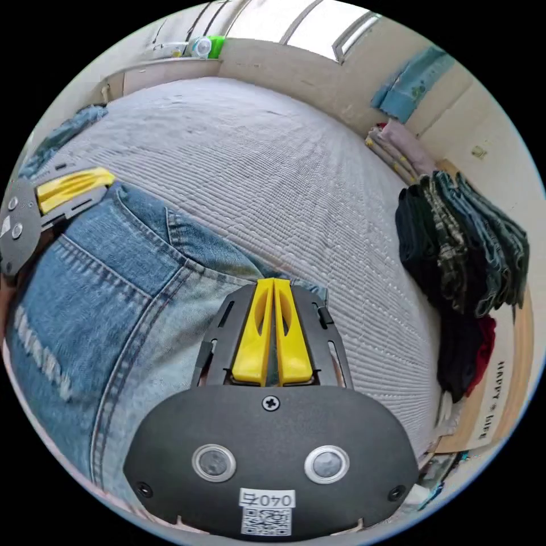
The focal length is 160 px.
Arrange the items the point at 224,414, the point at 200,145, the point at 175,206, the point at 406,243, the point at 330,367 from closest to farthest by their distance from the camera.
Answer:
the point at 224,414 → the point at 330,367 → the point at 175,206 → the point at 200,145 → the point at 406,243

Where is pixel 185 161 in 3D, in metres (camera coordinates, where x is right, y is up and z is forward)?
(-0.146, 0.196, 0.196)

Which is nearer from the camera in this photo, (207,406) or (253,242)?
(207,406)

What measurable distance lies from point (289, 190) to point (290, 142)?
25.1 centimetres

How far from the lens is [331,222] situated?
26.5 cm

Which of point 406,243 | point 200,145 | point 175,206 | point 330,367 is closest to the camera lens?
point 330,367

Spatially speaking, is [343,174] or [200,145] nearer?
[200,145]

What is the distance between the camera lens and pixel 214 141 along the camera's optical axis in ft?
0.792

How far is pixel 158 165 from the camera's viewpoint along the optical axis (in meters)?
0.174

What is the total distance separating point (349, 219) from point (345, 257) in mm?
107

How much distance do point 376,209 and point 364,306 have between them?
12.78 inches

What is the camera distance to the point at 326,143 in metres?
0.460

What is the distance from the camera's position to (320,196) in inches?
11.13

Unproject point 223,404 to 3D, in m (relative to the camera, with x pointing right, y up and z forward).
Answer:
(-0.017, -0.042, 0.043)

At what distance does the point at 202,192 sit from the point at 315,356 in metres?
0.226

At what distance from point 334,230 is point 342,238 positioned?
0.063ft

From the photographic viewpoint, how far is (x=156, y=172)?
0.169m

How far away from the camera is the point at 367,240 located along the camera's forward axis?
11.38 inches

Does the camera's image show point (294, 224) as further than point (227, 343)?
Yes

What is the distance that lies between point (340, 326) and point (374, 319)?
0.264 ft

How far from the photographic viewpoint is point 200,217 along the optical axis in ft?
0.559

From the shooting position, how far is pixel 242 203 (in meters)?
0.201

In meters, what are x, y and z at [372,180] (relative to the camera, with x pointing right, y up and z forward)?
(0.383, 0.387, 0.478)
